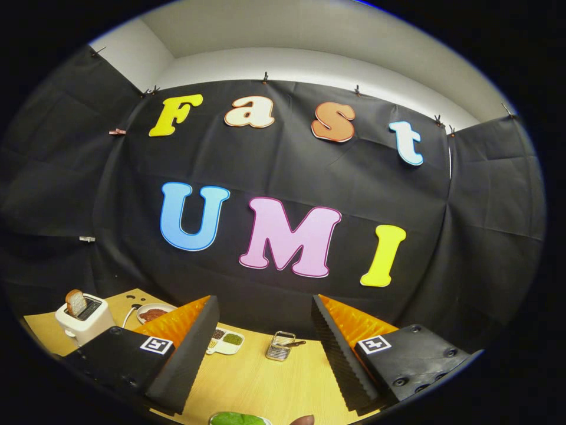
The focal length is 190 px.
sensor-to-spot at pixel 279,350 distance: 19.4 in
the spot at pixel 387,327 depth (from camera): 3.3 in
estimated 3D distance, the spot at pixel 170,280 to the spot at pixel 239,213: 19.6 in
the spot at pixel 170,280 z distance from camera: 28.8 in
